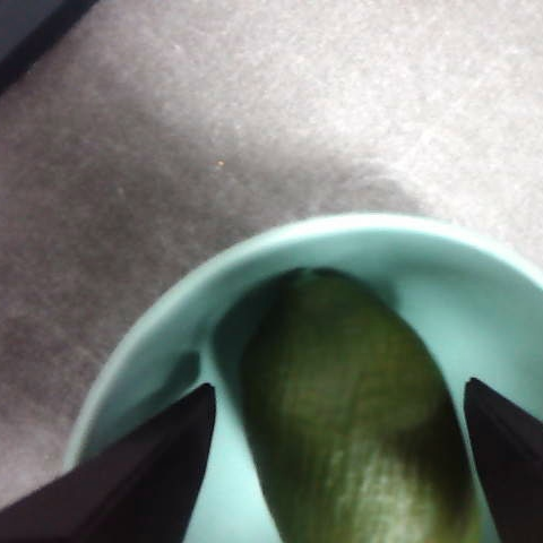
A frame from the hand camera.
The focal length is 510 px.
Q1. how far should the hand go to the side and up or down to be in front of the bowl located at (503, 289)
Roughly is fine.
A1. right by 0.04 m / up by 0.02 m

